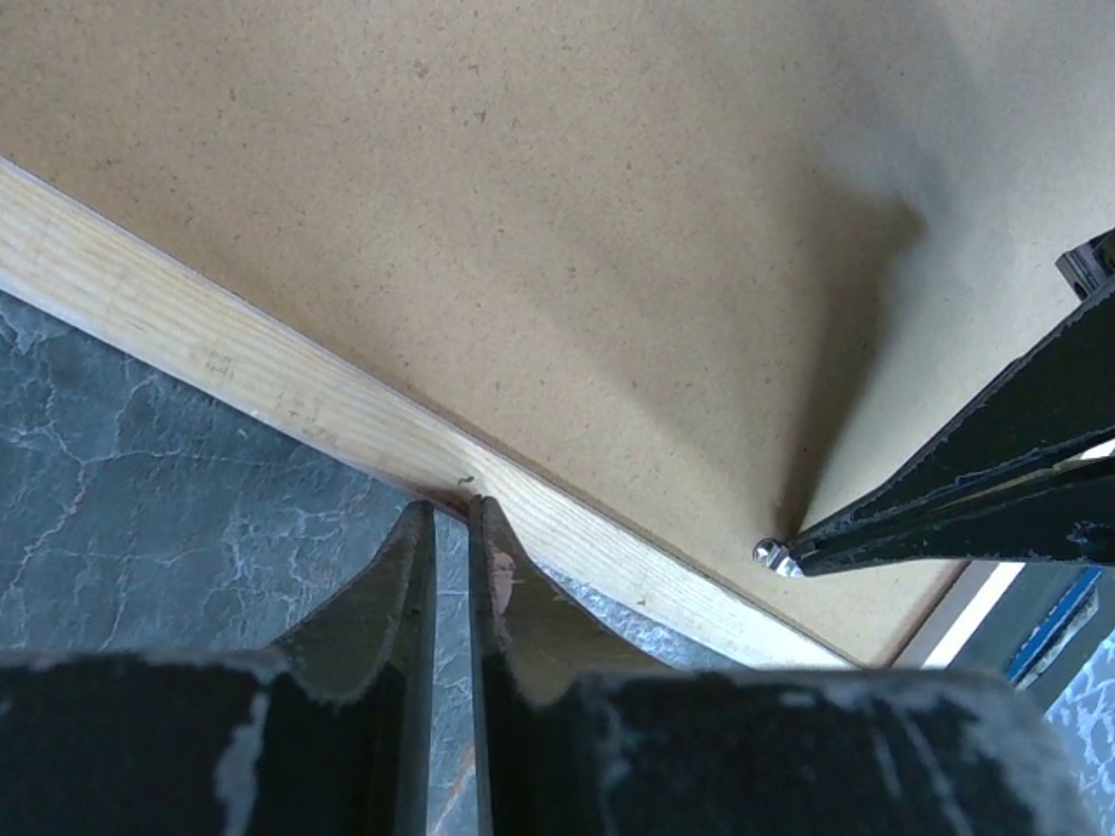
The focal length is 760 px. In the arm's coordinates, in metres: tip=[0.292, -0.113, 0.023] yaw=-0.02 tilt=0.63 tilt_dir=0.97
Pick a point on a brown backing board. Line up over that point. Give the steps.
Brown backing board: pixel (676, 230)
Where the gripper would land: (430, 491)
Gap right in the picture ≈ 0.058 m
Gap up in the picture ≈ 0.051 m
Picture right, in the arm's axes = (cos(yaw), sin(yaw)) = (cos(-0.02), sin(-0.02)) = (1.000, -0.020)
Picture up, in the arm's axes = (-sin(yaw), cos(yaw)) = (0.020, 1.000)
Move = gap right * picture right + gap up * picture up = 0.058 * (1.000, -0.020) + 0.051 * (0.020, 1.000) = (0.059, 0.050) m
Goal = tip + move = (0.292, -0.113) + (0.059, 0.050) = (0.351, -0.063) m
Distance to move = sqrt(0.059^2 + 0.050^2) = 0.077 m
Already lined up (within 0.02 m)? 0.077 >= 0.02, so no
